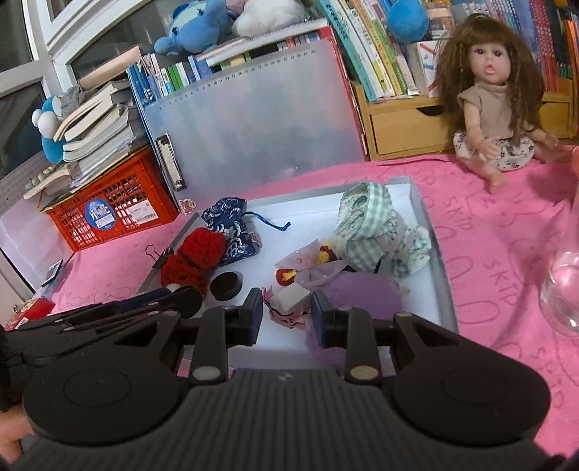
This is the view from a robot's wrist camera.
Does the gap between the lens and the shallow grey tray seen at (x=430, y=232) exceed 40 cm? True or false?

false

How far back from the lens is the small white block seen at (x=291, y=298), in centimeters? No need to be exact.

15

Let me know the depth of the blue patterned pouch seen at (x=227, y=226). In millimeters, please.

309

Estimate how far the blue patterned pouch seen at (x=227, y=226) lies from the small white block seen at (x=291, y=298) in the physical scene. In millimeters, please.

182

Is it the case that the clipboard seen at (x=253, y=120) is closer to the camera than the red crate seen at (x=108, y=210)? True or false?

true

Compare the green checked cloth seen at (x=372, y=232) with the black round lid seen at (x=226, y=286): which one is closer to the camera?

green checked cloth

